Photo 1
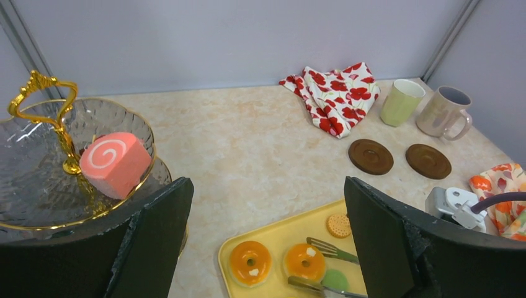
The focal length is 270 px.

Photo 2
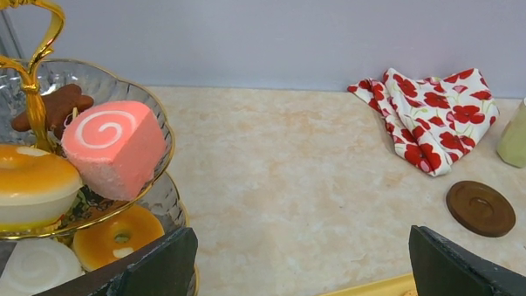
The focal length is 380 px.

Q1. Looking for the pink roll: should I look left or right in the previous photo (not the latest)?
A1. left

